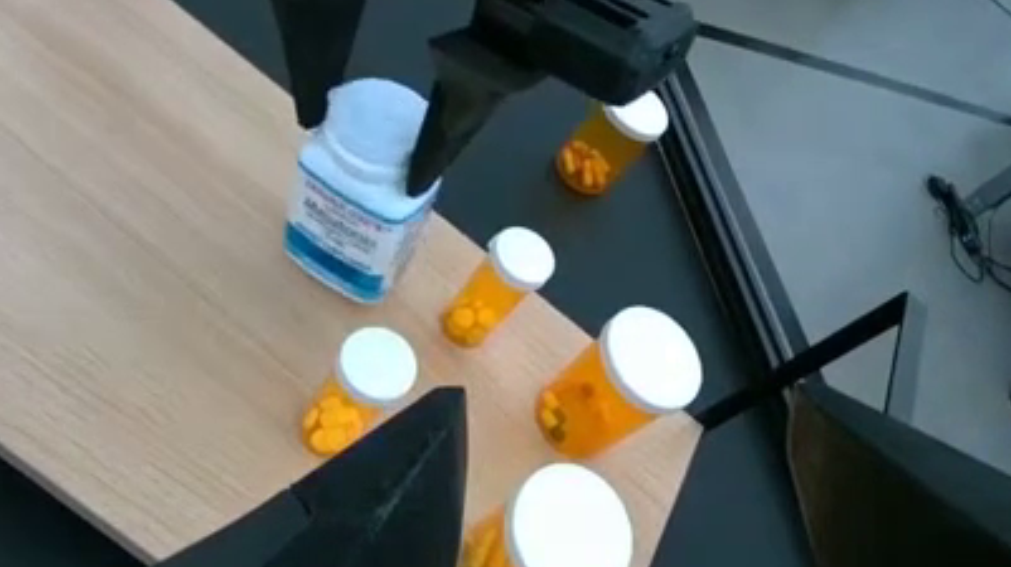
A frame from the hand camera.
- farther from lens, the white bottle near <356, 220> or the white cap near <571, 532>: white bottle
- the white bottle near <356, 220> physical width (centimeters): 5.0
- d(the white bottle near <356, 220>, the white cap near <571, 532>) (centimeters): 13.7
